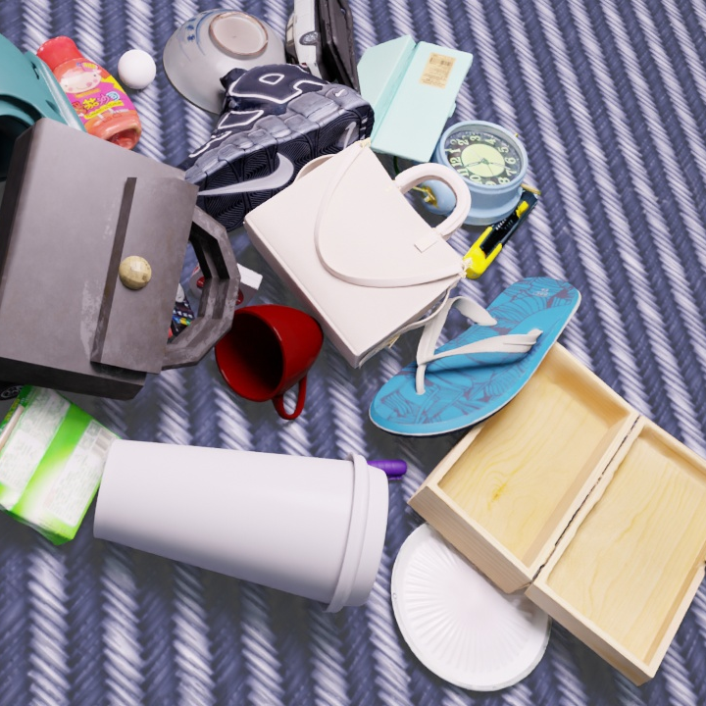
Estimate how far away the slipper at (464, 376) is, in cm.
89.0
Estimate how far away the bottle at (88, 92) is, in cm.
92.6
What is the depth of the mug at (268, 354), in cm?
84.2
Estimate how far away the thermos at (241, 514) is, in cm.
73.7
